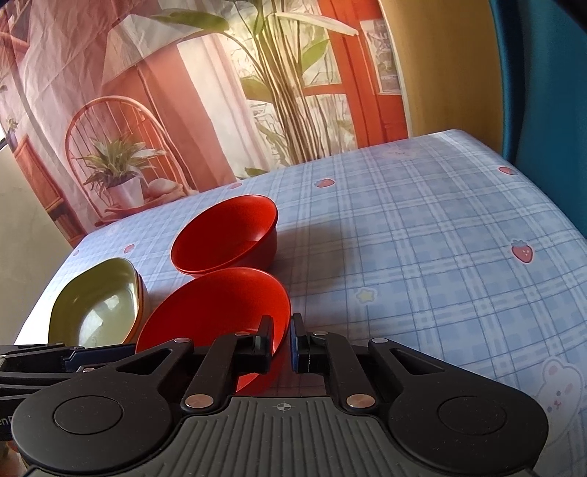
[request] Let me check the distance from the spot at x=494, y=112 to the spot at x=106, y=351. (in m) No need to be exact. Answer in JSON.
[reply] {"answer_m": 0.75}
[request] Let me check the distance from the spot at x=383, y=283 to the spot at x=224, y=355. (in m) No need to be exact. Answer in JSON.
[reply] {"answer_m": 0.18}
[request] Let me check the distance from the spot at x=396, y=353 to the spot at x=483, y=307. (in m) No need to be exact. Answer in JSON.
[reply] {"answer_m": 0.15}
